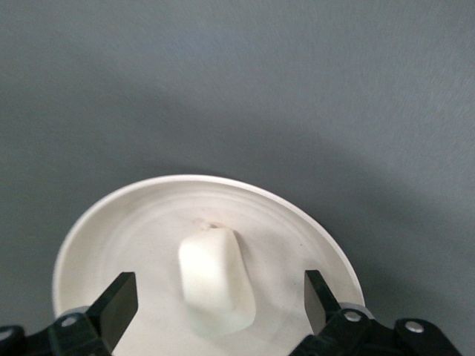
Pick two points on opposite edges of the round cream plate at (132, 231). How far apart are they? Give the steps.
True span ≈ 18.1 cm
Edges: (56, 265), (350, 265)
Apparent span = 350 − 56 = 294 px
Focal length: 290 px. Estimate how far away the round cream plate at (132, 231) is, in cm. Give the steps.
Depth = focal length × true span / apparent span = 290 × 18.1 / 294 = 17.9 cm
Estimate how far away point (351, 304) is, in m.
0.134
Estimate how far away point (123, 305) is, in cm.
13.4
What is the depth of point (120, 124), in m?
0.180
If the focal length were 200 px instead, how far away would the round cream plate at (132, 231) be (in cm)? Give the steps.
Depth = focal length × true span / apparent span = 200 × 18.1 / 294 = 12.3 cm
